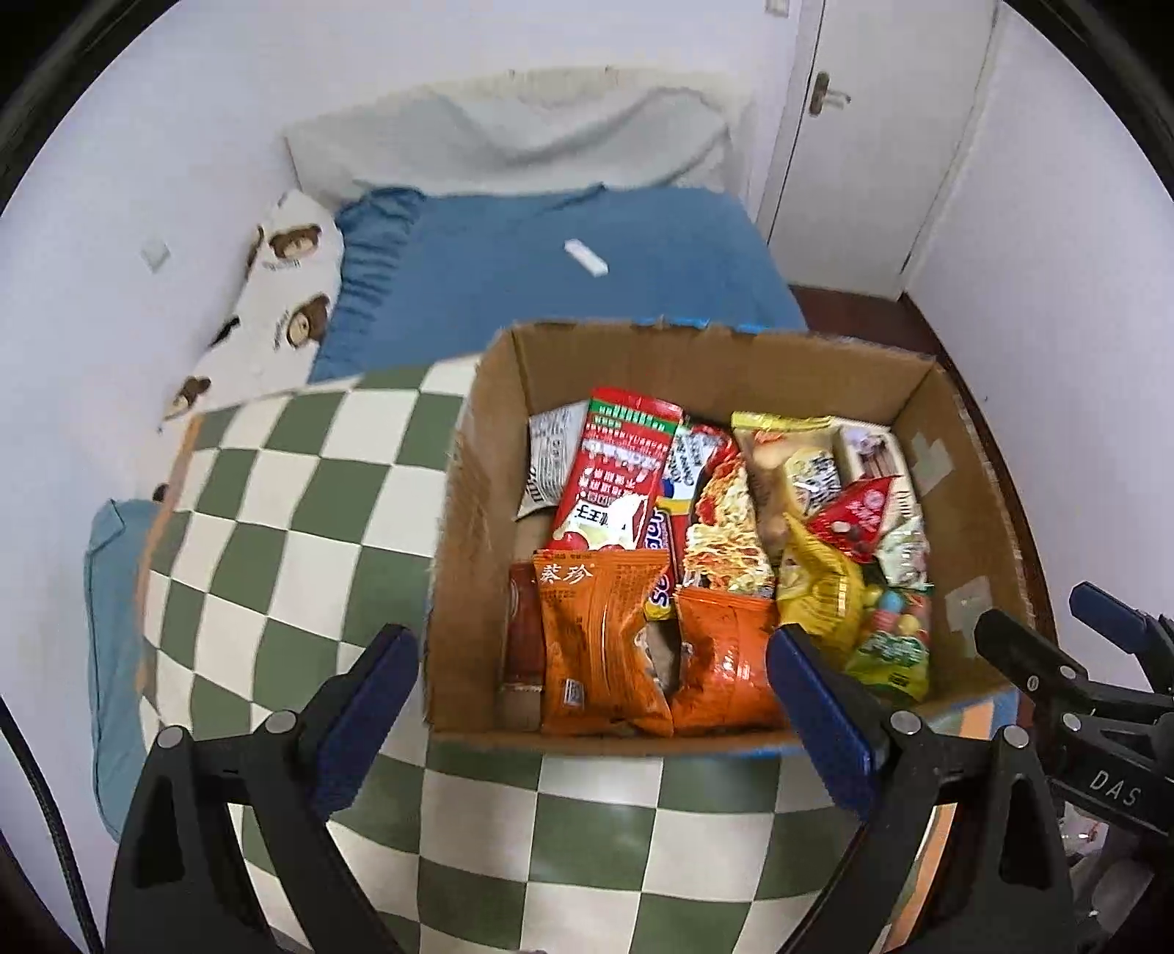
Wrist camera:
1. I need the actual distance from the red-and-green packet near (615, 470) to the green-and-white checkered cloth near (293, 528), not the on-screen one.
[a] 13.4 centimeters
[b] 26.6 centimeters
b
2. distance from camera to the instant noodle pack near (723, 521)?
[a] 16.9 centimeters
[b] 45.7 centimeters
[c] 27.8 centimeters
c
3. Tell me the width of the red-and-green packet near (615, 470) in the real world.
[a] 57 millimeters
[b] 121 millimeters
a
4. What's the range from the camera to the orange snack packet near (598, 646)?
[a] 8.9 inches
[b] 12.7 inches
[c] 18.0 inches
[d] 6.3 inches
a
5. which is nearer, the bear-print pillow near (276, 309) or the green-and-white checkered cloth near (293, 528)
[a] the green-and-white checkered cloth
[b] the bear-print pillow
a
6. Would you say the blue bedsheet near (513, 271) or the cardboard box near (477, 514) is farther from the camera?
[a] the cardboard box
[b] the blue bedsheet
b
